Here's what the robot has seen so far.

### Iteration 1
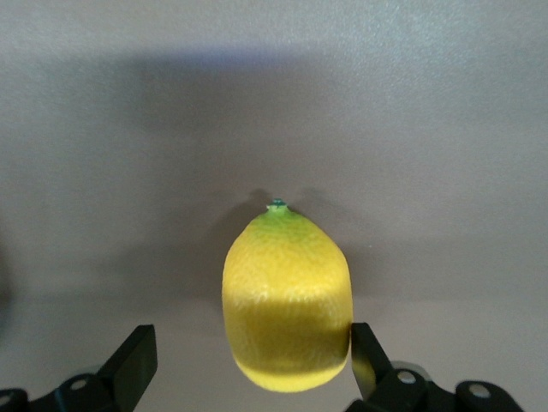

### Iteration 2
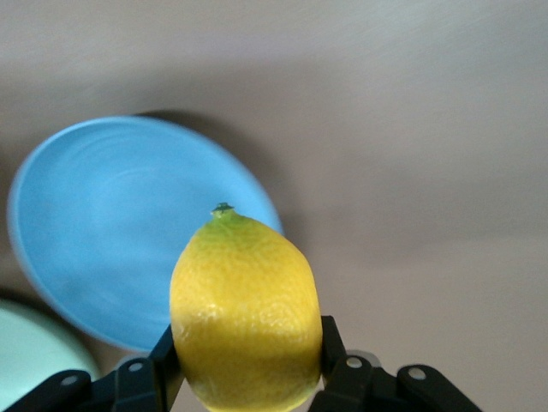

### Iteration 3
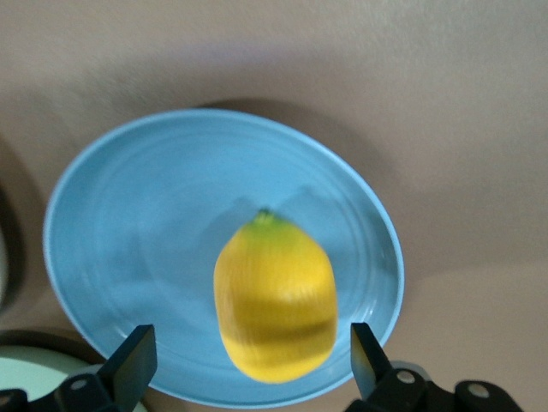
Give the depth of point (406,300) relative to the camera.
211 mm
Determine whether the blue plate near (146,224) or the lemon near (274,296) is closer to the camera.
The lemon
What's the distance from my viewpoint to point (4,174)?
202 mm
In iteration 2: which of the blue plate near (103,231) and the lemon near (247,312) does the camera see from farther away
The blue plate
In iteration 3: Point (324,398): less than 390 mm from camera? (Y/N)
Y
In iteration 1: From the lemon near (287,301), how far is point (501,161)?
115 mm
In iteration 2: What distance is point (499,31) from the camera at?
192 mm
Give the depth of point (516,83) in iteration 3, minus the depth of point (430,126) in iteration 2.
-62 mm
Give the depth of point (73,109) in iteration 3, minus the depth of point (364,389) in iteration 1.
56 mm
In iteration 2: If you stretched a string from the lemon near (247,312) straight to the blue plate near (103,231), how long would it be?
194 mm
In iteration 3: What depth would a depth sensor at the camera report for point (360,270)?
187 mm
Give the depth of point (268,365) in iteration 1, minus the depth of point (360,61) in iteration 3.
-26 mm
